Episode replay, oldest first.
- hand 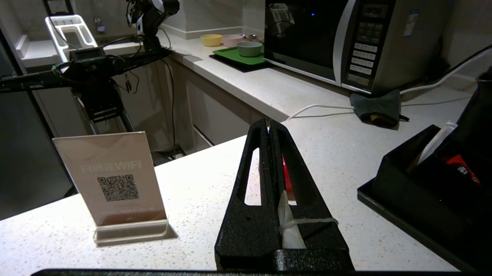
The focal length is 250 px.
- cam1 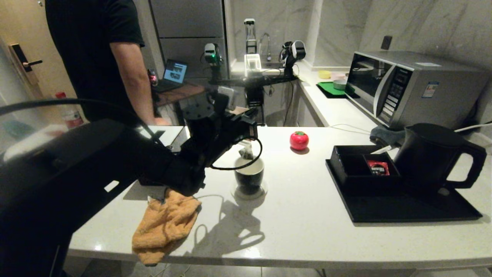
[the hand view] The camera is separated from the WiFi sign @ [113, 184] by 0.324 m.
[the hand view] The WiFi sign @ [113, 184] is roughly 0.100 m across.
